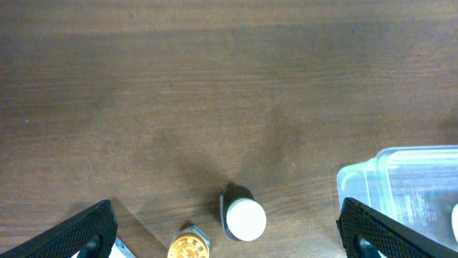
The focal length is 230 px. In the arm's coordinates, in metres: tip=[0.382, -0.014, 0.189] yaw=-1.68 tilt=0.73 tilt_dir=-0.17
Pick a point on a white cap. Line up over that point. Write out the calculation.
White cap: pixel (245, 216)
Where the gripper would land: (218, 200)
Offset right in the picture: about 0.020 m
Offset up in the picture: about -0.009 m
Picture right, in the arm's axes = (cos(yaw), sin(yaw)) = (cos(-1.68), sin(-1.68)) = (-0.109, -0.994)
Picture up, in the arm's axes = (-sin(yaw), cos(yaw)) = (0.994, -0.109)
Move = offset right * picture right + offset up * picture up = 0.020 * (-0.109, -0.994) + (-0.009) * (0.994, -0.109) = (-0.011, -0.019) m
Goal = tip + move = (0.382, -0.014) + (-0.011, -0.019) = (0.371, -0.033) m
Distance to move = sqrt((-0.011)^2 + (-0.019)^2) = 0.022 m
Lined up before the move (within 0.02 m)? 0.022 >= 0.02, so no
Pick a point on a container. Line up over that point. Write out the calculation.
Container: pixel (404, 182)
Where the gripper would land: (218, 200)
Offset right in the picture: about 0.251 m
Offset up in the picture: about 0.025 m
Picture right, in the arm's axes = (cos(yaw), sin(yaw)) = (cos(-1.68), sin(-1.68)) = (-0.109, -0.994)
Picture up, in the arm's axes = (-sin(yaw), cos(yaw)) = (0.994, -0.109)
Move = offset right * picture right + offset up * picture up = 0.251 * (-0.109, -0.994) + 0.025 * (0.994, -0.109) = (-0.003, -0.252) m
Goal = tip + move = (0.382, -0.014) + (-0.003, -0.252) = (0.379, -0.266) m
Distance to move = sqrt((-0.003)^2 + (-0.252)^2) = 0.252 m
Lined up before the move (within 0.02 m)? 0.252 >= 0.02, so no
